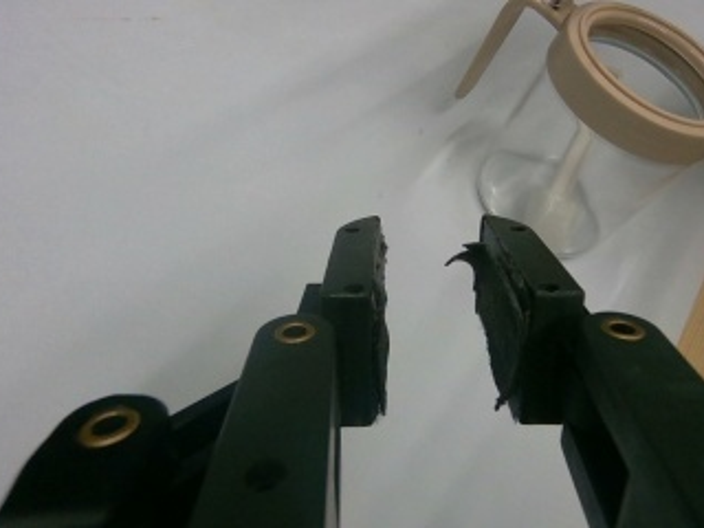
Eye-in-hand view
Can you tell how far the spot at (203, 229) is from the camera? 21.1 cm
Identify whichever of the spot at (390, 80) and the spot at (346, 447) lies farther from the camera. the spot at (390, 80)
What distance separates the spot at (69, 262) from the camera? 19.2 cm
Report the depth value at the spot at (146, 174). 21.9 cm
